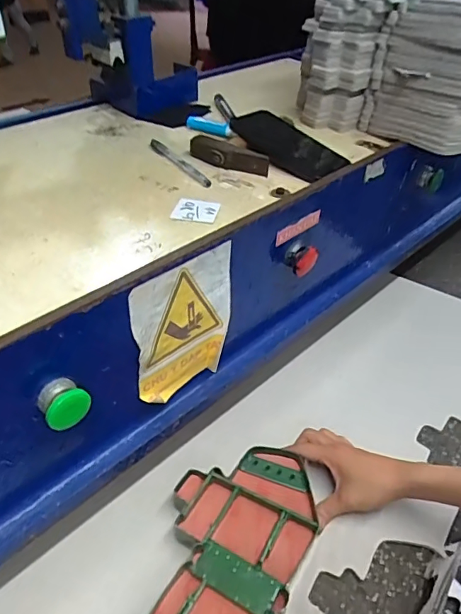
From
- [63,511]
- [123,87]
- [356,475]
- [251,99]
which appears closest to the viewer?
[63,511]

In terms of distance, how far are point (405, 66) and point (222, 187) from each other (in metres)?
0.294

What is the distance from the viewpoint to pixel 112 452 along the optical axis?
0.510 metres

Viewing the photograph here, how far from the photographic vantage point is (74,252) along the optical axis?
46.5 cm

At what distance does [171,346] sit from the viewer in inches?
19.78

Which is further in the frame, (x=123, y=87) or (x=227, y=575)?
(x=123, y=87)

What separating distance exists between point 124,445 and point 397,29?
617 millimetres

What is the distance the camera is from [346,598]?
1.710 feet

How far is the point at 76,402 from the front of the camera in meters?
0.408

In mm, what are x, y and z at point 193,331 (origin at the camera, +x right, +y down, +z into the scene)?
(-40, 26, 520)

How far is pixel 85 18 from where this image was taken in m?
0.631

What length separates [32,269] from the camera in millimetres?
441

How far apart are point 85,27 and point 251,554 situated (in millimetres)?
689

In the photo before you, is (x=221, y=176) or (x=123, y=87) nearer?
(x=221, y=176)

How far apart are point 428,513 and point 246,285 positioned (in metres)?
0.357

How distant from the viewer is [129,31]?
654mm

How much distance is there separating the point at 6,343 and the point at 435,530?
52.7cm

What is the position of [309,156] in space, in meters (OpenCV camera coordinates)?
(0.128, -0.244, 0.786)

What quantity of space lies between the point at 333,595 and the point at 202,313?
1.104 ft

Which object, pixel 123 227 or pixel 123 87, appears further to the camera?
pixel 123 87

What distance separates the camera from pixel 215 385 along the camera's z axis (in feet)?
1.920

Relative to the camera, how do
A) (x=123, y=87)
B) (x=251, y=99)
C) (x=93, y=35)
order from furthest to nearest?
(x=251, y=99)
(x=123, y=87)
(x=93, y=35)

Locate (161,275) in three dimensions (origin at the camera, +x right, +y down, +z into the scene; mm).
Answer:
(-63, -29, 438)
